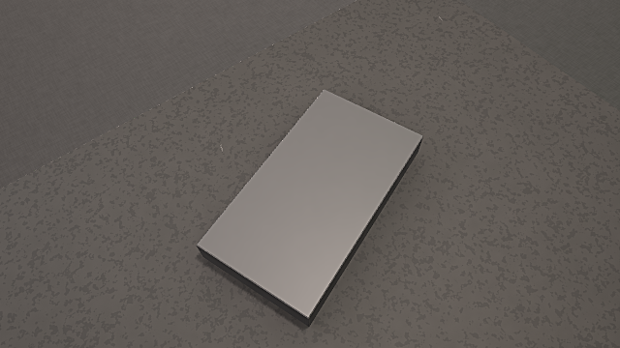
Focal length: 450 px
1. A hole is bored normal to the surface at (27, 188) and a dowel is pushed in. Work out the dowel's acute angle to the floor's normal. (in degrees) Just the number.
0
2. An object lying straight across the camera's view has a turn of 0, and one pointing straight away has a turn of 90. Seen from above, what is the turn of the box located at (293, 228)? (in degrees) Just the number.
57
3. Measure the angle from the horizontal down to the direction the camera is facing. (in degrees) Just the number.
59
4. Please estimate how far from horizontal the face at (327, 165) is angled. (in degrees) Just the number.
0
